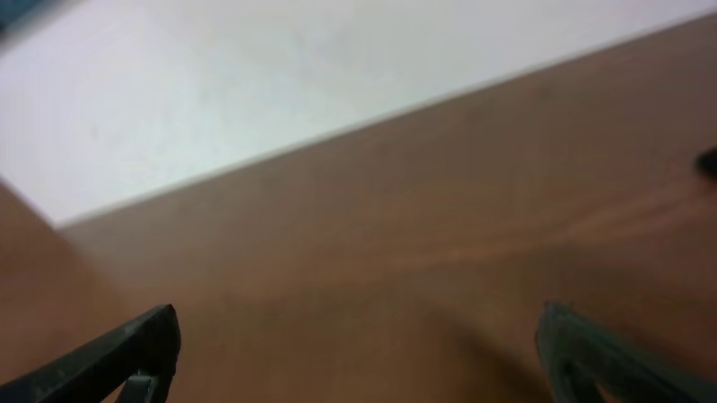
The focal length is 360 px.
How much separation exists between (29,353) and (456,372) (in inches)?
21.12

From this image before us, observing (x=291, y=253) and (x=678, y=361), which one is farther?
(x=291, y=253)

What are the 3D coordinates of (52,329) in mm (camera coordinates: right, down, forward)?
(-405, 174, 481)

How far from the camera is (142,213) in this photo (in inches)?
27.32

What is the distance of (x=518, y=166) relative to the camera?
1.172 ft

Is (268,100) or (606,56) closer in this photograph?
(606,56)

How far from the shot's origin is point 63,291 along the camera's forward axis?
1.845 ft

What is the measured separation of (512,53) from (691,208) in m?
0.348

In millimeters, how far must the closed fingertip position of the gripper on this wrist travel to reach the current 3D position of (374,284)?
222

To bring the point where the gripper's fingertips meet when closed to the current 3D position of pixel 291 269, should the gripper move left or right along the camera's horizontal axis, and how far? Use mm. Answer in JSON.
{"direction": "left", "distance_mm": 65}

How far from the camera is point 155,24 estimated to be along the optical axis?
575 mm

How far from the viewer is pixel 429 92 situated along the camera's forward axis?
574 mm

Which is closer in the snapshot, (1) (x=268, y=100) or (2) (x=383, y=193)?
(2) (x=383, y=193)

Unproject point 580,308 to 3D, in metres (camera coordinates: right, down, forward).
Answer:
(0.142, 0.069, 0.227)

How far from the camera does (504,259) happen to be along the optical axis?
28.0 centimetres

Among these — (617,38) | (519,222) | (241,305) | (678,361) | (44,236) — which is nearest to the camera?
(678,361)

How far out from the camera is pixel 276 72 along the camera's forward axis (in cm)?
59.4

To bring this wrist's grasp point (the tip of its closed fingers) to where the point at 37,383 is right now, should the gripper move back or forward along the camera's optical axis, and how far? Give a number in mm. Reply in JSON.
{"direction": "back", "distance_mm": 36}

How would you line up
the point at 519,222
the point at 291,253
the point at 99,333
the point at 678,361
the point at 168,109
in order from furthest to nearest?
the point at 168,109, the point at 99,333, the point at 291,253, the point at 519,222, the point at 678,361

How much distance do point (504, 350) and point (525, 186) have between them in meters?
0.163

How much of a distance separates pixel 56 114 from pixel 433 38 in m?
0.735

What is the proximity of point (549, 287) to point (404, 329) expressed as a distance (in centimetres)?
10.5

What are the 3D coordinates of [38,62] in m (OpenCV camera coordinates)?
(-0.572, -0.249, 0.651)

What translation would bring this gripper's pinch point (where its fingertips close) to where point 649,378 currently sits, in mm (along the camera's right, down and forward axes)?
(50, -4, -34)

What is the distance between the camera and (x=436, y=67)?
21.68 inches

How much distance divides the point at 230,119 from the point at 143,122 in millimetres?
183

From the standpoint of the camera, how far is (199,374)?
12.36 inches
